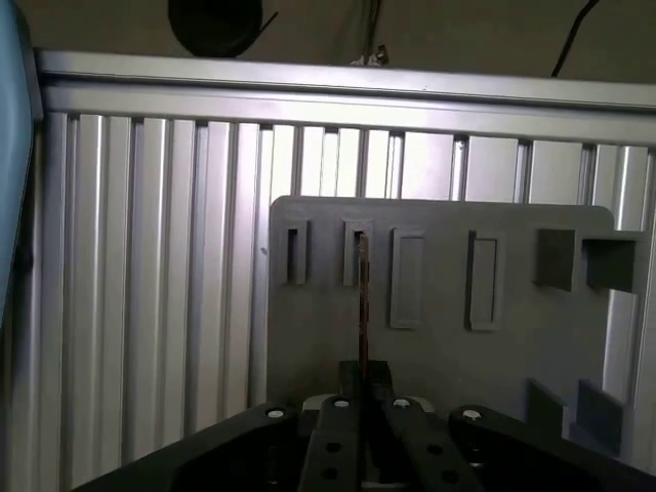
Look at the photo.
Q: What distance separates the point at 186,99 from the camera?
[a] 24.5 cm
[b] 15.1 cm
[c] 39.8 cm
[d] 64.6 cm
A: [a] 24.5 cm
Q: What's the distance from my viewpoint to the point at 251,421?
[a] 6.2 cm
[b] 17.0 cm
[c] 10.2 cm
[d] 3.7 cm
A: [c] 10.2 cm
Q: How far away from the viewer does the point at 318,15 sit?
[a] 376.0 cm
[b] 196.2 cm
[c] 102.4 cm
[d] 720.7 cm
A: [c] 102.4 cm
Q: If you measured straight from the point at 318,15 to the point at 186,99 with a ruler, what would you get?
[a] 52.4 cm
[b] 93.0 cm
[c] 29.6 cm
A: [b] 93.0 cm
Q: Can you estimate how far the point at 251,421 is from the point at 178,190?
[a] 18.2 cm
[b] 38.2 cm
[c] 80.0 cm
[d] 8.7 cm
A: [a] 18.2 cm
